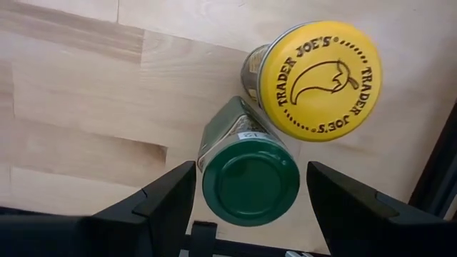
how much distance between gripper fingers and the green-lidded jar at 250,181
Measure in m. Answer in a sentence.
The green-lidded jar at 250,181 sits 0.009 m from the gripper's fingertips.
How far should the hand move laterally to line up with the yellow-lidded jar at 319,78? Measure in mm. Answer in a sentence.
The side offset from the fingertips to the yellow-lidded jar at 319,78 works out to 25 mm right.
